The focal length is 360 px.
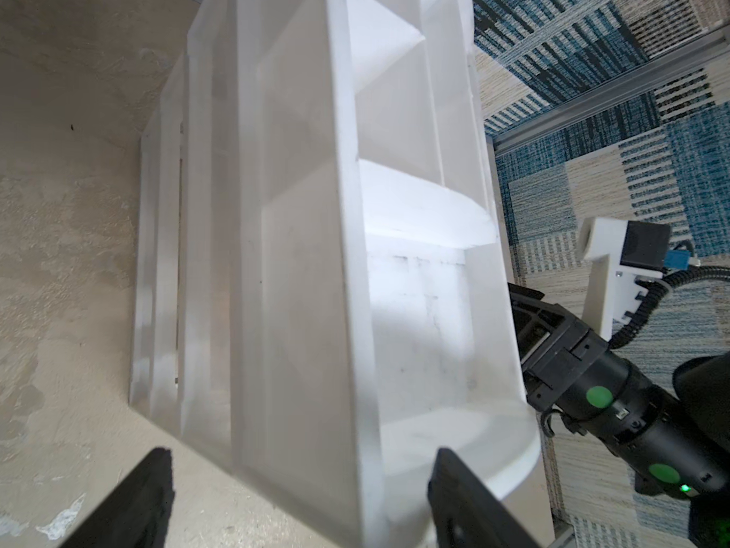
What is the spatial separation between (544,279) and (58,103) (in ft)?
2.773

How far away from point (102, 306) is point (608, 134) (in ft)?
2.798

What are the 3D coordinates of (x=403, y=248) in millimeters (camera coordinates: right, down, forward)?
(17, -12, 185)

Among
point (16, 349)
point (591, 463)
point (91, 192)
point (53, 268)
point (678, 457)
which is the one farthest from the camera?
point (591, 463)

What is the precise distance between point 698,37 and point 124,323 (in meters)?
0.892

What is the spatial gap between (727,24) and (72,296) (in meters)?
0.926

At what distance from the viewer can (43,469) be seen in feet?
0.726

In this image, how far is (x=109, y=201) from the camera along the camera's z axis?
0.901ft

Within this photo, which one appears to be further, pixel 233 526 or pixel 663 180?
pixel 663 180

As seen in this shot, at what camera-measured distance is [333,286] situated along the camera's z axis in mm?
96

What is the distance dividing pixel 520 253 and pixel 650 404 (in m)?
0.588

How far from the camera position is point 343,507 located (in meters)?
0.089

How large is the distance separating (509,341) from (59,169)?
0.350 meters

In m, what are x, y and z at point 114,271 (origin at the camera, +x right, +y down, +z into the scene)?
(-0.210, -0.002, 0.270)

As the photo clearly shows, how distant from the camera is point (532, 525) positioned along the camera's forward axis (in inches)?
25.96

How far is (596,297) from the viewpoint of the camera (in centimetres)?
30.6

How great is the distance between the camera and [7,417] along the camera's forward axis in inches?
8.32

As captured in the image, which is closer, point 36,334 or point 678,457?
point 36,334

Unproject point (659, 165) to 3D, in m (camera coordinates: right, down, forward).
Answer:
(0.485, -0.173, 0.693)

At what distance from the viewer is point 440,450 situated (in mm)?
98

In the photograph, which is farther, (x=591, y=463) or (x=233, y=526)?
(x=591, y=463)

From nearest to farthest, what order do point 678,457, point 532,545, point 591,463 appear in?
point 532,545
point 678,457
point 591,463

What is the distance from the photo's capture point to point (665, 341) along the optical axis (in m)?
0.683
